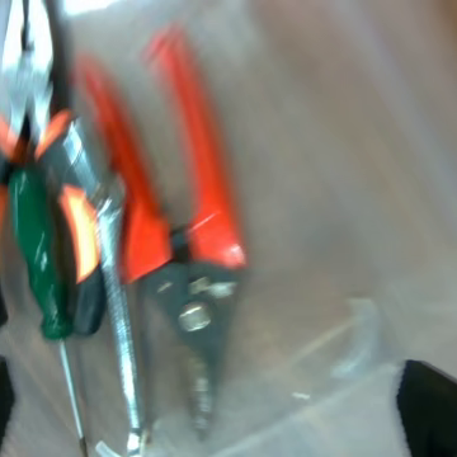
1. Give me the fingertip distance to the red pliers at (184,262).
Approximately 8.4 centimetres.
